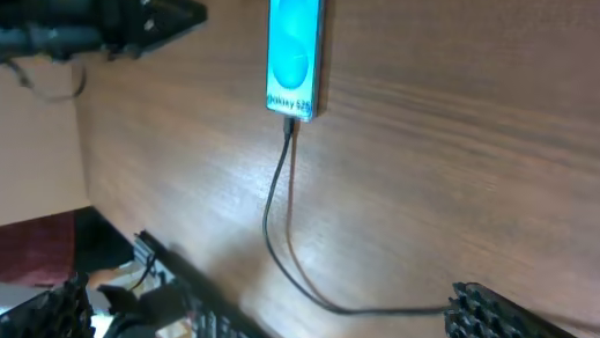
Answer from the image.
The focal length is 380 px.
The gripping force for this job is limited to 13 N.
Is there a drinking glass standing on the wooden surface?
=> No, there is no drinking glass visible on the wooden surface.
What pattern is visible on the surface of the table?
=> The table has a streaked wood-grain pattern.
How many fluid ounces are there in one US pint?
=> There are 16 US fluid ounces in one US pint.
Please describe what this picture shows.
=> A smartphone with a bright blue screen lies on a brown wooden surface with a black cable leading to its lower end, while dark textured gripper fingers appear at the bottom of the view.
Determine whether the point at [121, 80] is located at a distance greater than 50 centimeters from the camera. Write 1 for yes and 0 for no.
=> 1
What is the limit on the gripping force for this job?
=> 13 N
depth from camera for the phone @ [295, 38]
(Unit: centimeters) No need to be exact. Use a full sentence.
=> From the lens, the phone @ [295, 38] is about 36 centimeters away.
